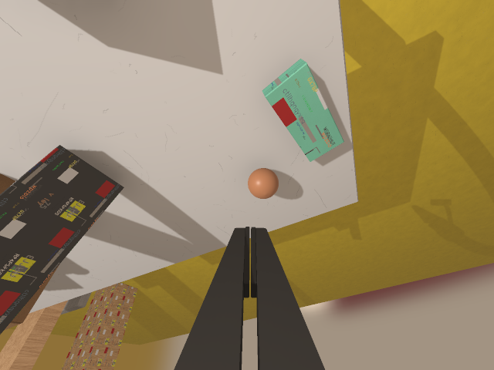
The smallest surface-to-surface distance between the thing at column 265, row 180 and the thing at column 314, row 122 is 0.04 m.
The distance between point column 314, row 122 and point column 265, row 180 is 0.08 m.
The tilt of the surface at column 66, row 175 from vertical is 32 degrees.
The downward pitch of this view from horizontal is 47 degrees.
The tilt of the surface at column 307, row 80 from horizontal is 0 degrees.
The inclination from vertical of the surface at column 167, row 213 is 90 degrees.
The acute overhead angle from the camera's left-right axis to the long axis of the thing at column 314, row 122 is 52 degrees.
